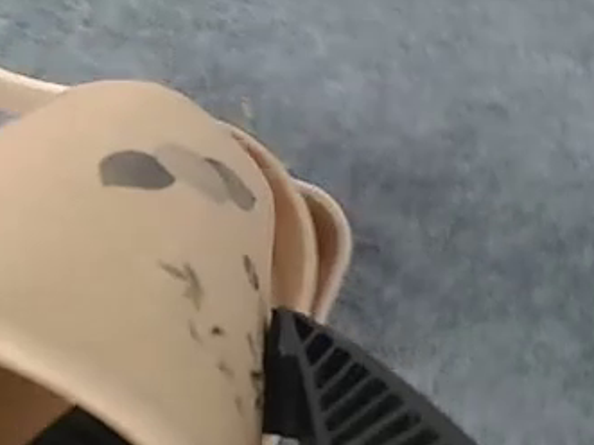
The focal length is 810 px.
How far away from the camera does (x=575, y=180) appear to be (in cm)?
37.2

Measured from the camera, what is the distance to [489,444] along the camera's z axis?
33.6cm

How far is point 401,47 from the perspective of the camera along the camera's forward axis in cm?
39.3

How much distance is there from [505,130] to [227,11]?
14.7 centimetres

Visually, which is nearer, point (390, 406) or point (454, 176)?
point (390, 406)

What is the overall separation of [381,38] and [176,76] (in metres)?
0.101

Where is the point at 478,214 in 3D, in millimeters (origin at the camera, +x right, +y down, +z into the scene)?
(82, -4, 367)

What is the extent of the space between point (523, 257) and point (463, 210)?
0.107 feet

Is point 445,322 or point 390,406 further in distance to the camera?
point 445,322

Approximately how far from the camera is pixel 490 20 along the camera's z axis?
399 mm

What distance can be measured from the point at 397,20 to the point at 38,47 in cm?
17.7

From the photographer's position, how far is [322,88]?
386 mm

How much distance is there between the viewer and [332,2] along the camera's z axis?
0.402 m

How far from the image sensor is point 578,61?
15.45 inches

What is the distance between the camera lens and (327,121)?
380mm

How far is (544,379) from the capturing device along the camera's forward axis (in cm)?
34.4

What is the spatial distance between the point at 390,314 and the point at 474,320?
3.6cm

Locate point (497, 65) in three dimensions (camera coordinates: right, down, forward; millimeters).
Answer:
(97, -76, 391)

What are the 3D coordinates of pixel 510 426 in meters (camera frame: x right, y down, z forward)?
(0.087, 0.083, 0.338)

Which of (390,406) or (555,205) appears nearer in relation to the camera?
(390,406)

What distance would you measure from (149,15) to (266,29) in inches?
2.31
